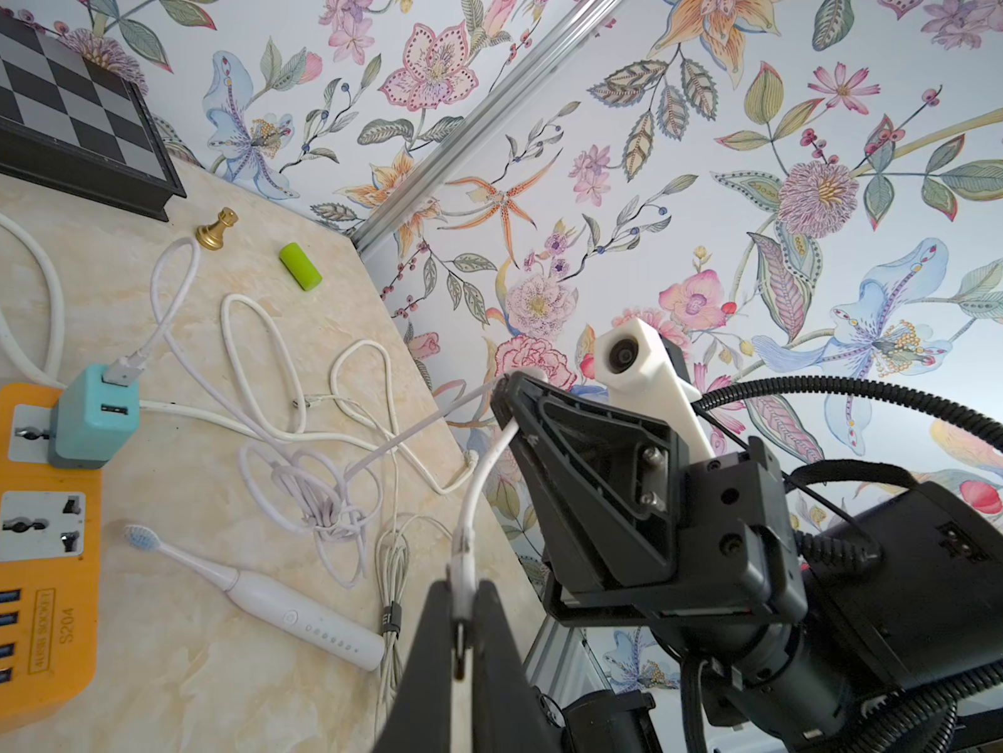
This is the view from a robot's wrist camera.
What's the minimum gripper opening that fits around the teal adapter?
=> 4.8 cm
